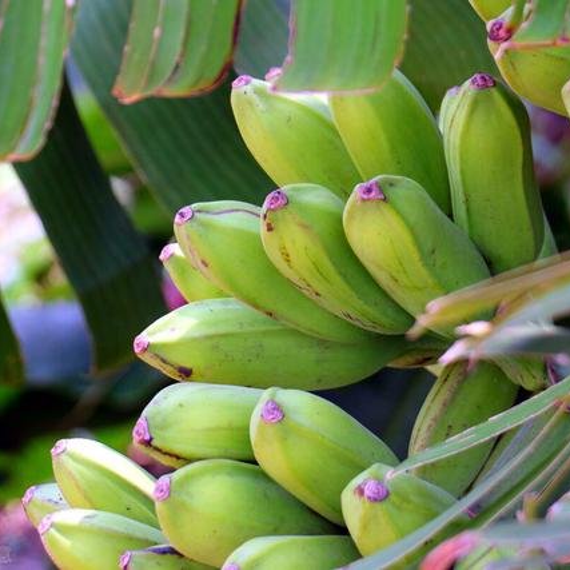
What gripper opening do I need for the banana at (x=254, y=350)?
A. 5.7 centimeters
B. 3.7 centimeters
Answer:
B.
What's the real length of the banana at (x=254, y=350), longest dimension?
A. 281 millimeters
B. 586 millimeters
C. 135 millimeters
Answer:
C.
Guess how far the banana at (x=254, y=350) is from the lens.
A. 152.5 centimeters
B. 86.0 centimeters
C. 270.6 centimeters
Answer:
B.
